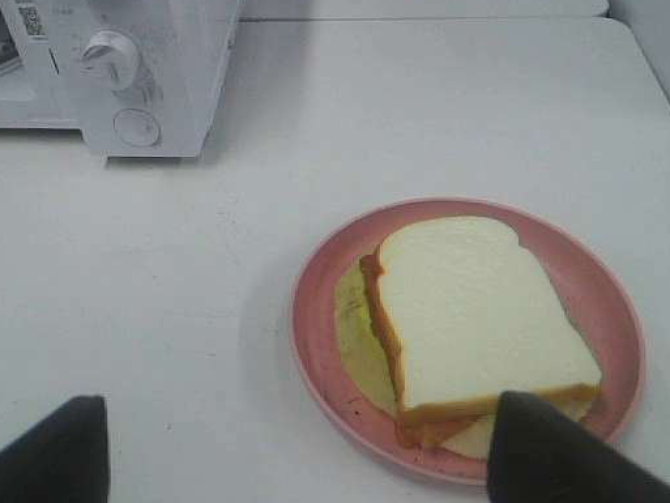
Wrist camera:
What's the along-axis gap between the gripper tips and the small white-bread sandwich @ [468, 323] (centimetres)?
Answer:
23.3cm along the approach axis.
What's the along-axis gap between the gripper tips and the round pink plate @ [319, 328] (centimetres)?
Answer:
27.8cm along the approach axis.
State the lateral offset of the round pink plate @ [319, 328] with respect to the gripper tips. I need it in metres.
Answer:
Looks like 0.019m to the right.
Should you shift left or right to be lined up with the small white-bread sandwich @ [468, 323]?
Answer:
right
